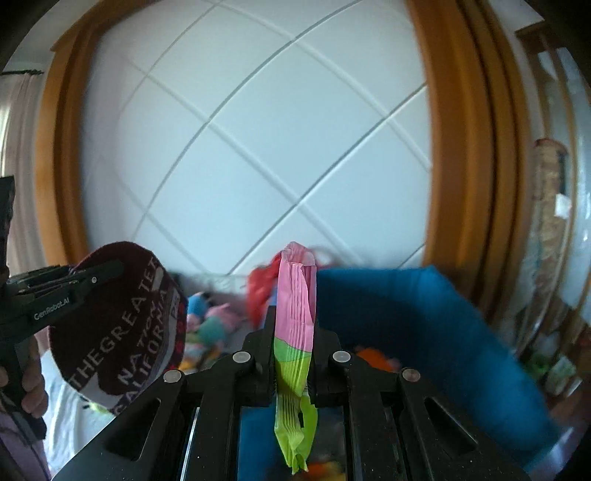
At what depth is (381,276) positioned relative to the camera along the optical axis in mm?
552

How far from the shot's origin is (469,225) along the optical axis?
55.8 centimetres

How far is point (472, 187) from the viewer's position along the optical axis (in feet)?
1.72

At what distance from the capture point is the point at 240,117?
0.67m

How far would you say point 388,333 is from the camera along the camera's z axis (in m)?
0.59

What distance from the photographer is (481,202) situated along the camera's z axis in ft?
1.71

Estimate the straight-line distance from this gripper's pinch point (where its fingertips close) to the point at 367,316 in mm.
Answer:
528

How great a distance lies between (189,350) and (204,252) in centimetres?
42.0

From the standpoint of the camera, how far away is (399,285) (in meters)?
0.54

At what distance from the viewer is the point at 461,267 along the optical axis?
1.987 ft

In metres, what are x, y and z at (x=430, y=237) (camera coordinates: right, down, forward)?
(0.445, -0.036, 0.636)

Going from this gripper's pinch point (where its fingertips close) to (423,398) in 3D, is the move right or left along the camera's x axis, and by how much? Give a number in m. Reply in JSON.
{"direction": "right", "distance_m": 0.038}

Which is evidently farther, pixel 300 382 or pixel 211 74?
pixel 211 74

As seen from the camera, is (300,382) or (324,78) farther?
(324,78)

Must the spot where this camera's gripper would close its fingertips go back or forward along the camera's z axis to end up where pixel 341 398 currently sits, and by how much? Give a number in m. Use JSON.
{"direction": "back", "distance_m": 0.067}

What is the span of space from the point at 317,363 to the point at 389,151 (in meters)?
0.72

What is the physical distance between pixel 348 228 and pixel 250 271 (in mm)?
396

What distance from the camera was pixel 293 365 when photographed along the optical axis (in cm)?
7.7

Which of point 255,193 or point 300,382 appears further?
point 255,193

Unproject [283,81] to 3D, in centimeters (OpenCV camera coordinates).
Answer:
(-2.8, -54.7, 60.0)

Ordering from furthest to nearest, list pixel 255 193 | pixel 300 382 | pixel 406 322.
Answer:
pixel 255 193 > pixel 406 322 > pixel 300 382

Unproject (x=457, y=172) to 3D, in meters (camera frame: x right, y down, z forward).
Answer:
(0.512, -0.233, 0.540)

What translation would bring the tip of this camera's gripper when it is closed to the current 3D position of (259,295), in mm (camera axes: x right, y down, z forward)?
(-102, 108, 555)

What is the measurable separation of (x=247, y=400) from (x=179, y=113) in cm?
93.5

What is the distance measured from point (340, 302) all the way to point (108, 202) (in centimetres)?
116.5

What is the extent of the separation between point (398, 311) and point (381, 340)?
0.365ft

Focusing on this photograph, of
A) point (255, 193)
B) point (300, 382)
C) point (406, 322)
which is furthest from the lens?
point (255, 193)
